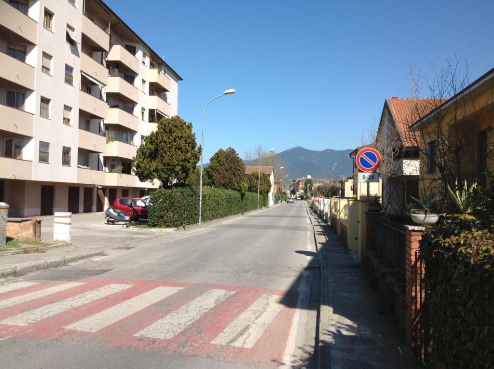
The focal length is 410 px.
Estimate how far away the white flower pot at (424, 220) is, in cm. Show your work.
Opposite edges: (410, 217), (439, 218)
Actual span ≈ 33.1 cm
Apparent span = √((439 − 410)² + (218 − 217)²) = 29 px
Depth = focal length × actual span / apparent span = 410 × 33.1 / 29 = 468.0 cm
